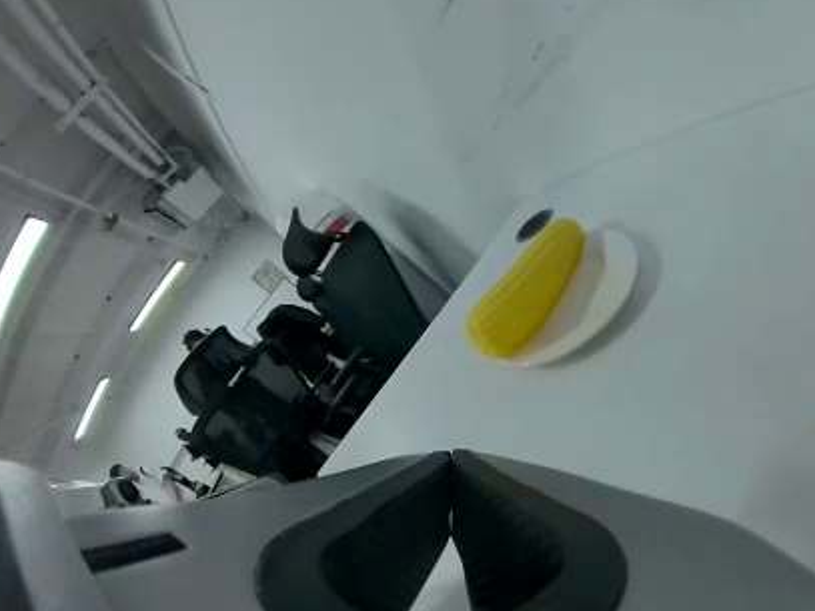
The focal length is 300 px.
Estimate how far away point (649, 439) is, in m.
0.128
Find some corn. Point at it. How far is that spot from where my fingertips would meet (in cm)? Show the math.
Where the fingertips would meet: pixel (434, 444), depth ≈ 10.7 cm
Corn: pixel (521, 301), depth ≈ 25.2 cm
Forward = object depth − fingertip depth = 25.2 − 10.7 = 14.5 cm
Right of the fingertips ≈ 6.5 cm
Down from the fingertips ≈ -5.3 cm
Total distance = √(forward² + right² + down²) = √(14.5² + 6.5² + (-5.3)²) = 16.8 cm
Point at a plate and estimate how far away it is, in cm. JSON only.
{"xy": [601, 283], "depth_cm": 23.4}
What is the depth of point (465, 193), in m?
0.697
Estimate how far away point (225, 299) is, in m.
4.104
